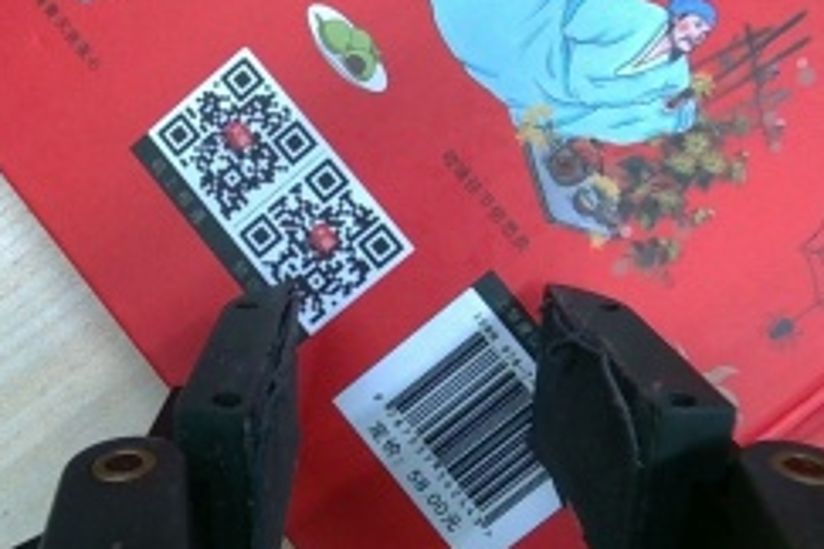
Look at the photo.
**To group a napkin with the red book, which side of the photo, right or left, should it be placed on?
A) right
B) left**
A

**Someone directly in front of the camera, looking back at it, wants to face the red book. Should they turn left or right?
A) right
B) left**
B

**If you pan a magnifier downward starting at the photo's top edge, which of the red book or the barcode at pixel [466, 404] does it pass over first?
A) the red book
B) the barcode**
A

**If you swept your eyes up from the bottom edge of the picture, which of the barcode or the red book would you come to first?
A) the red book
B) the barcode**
B

